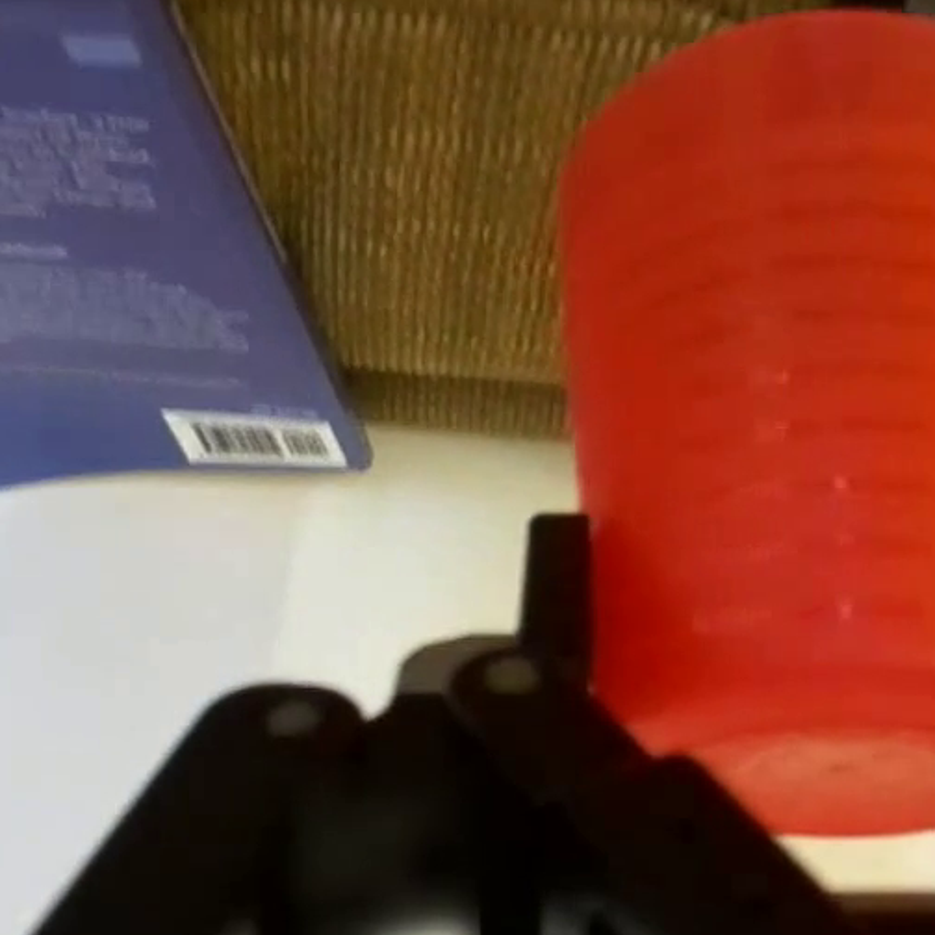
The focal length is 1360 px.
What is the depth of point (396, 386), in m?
0.422
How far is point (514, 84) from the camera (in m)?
0.296
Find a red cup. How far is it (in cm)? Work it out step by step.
Location: (819, 180)
Edge pixels: (810, 14), (854, 832)
Size in pixels = sqrt((854 - 810)**2 + (832 - 14)**2) = 819 px
True size ~ 9.5 cm
Distance = focal length * true size / size in pixels = 1360 * 9.5 / 819 = 15.8 cm
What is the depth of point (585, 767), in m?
0.103
